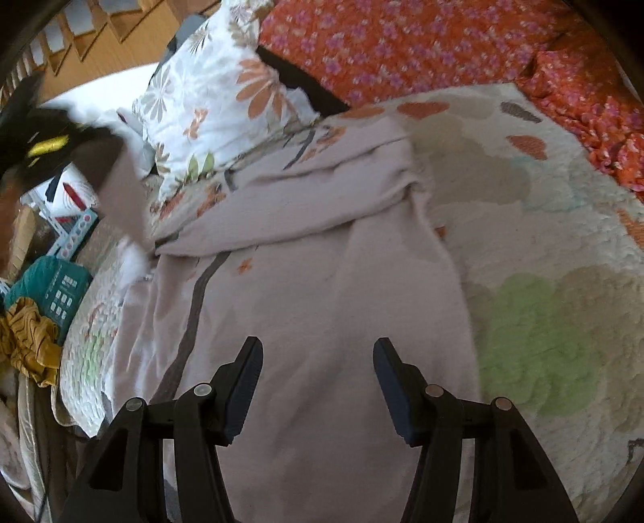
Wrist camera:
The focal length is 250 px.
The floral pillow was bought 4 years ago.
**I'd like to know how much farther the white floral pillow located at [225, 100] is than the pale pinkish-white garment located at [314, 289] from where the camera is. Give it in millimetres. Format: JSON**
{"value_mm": 202}

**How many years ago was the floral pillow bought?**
The floral pillow was bought 4 years ago.

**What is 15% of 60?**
It's 9

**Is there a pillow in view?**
Yes, there is a pillow near the top of the photo.

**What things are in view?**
Pale pink garment, floral pillow, patterned quilt, red floral fabric, mustard cloth, teal item, wooden railing, black gripper fingers

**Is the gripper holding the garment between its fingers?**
No, the gripper's fingers are open and empty.

